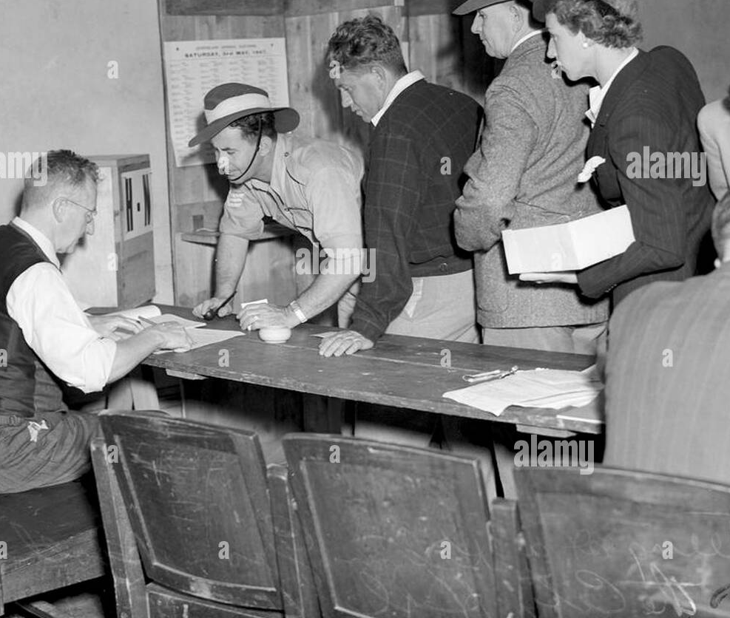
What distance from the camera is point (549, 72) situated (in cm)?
361

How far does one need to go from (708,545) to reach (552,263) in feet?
5.12

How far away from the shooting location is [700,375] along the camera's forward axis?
2179 millimetres

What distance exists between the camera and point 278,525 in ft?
7.72

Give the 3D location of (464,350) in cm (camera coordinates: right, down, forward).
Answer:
(30, 13, 362)

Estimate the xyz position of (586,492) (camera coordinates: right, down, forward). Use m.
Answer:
(0.37, 0.31, 1.97)

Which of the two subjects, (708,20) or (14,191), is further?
(708,20)

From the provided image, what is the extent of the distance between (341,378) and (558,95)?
43.8 inches

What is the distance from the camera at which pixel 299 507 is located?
231 centimetres

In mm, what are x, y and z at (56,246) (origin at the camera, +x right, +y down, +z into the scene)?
(-945, -192, 3583)

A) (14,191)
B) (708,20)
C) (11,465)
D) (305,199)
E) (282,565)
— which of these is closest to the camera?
(282,565)

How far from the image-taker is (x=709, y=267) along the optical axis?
11.5 ft

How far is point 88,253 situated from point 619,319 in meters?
2.98

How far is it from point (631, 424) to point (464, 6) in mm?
2001

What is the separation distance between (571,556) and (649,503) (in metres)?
0.19

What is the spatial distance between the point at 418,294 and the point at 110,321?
1073 millimetres

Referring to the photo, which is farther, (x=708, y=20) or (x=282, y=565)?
(x=708, y=20)

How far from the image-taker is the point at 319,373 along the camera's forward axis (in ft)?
11.2

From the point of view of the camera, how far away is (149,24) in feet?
18.7

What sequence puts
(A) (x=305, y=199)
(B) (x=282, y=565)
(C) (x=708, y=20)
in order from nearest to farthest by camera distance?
(B) (x=282, y=565)
(A) (x=305, y=199)
(C) (x=708, y=20)

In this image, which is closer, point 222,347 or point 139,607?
point 139,607

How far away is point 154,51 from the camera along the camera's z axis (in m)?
5.73

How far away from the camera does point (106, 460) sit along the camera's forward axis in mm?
2562
